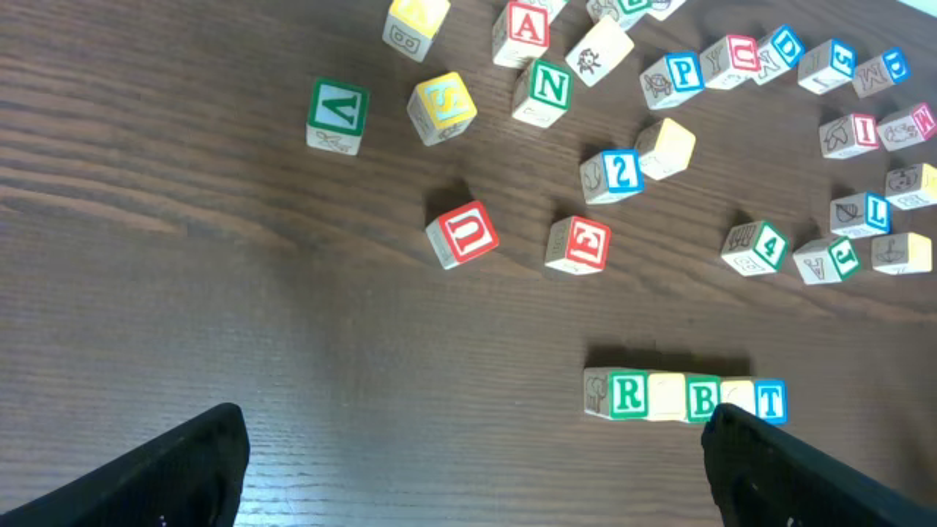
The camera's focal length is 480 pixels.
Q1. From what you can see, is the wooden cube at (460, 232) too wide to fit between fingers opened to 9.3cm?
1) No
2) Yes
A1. 1) No

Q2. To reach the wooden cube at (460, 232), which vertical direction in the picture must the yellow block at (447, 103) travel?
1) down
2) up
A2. 1) down

